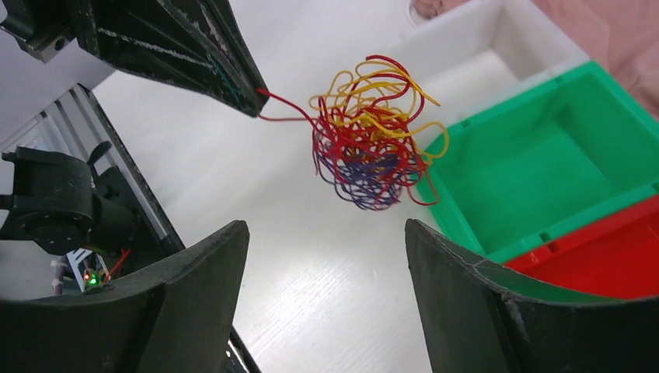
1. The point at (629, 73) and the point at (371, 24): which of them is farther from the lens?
The point at (371, 24)
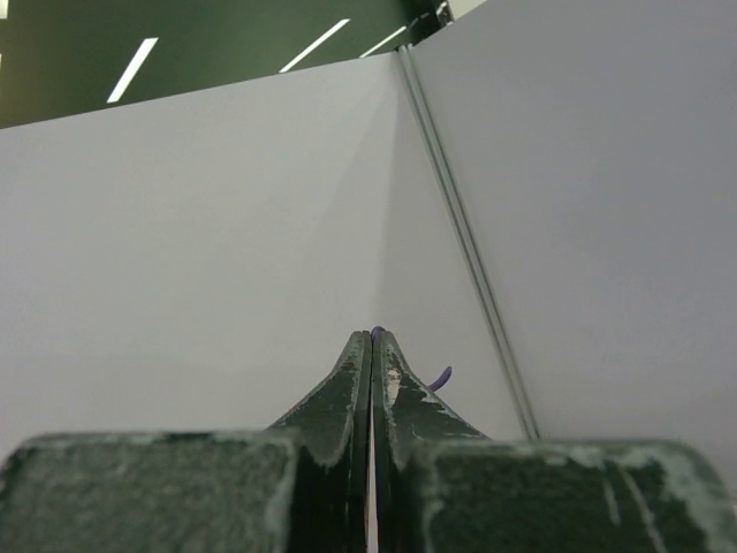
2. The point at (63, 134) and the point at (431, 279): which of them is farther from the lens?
The point at (431, 279)
